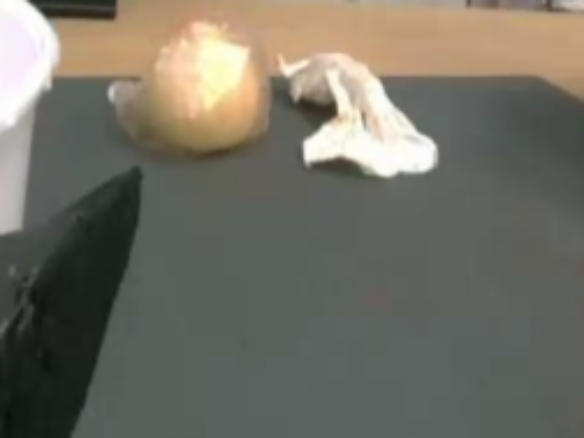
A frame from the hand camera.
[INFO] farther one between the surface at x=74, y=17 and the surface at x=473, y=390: the surface at x=74, y=17
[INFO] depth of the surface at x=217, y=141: 0.398 m
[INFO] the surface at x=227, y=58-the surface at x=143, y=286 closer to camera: the surface at x=143, y=286
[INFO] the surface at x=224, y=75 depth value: 0.394 m
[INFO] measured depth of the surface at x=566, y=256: 0.360 m
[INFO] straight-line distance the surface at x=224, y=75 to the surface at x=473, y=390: 0.217 m
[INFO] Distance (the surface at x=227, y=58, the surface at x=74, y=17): 0.284 m
